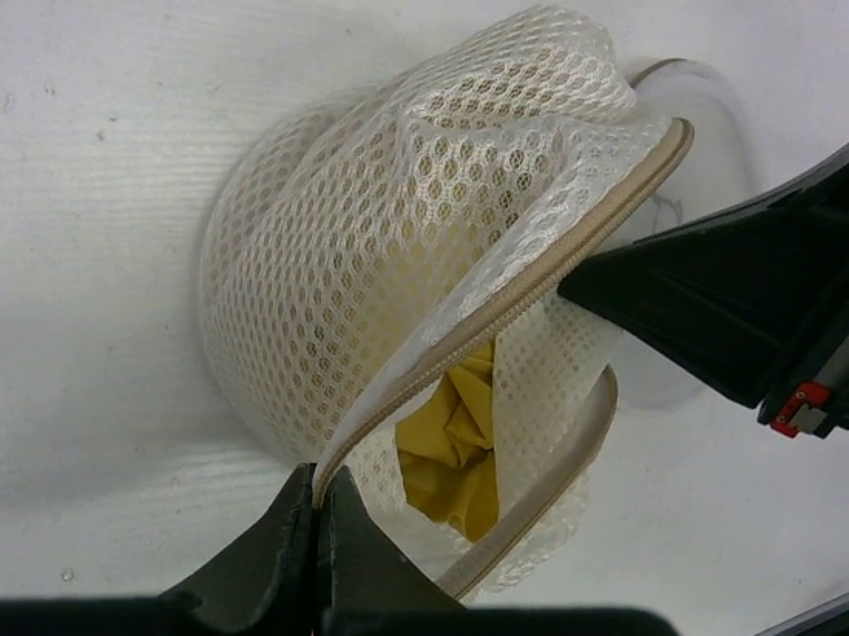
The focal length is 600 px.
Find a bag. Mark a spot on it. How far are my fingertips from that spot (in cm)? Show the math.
Where the fingertips would meet: pixel (331, 475), depth ≈ 14.8 cm
Bag: pixel (394, 238), depth ≈ 14.1 cm
Ahead = object depth - fingertip depth = 14.1 - 14.8 = -0.7 cm
Right of the fingertips ≈ 1.5 cm
Down from the fingertips ≈ -5.6 cm
Total distance = √(ahead² + right² + down²) = √((-0.7)² + 1.5² + (-5.6)²) = 5.8 cm
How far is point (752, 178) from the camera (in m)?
0.32
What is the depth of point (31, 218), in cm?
18.1
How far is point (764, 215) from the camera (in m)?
0.18
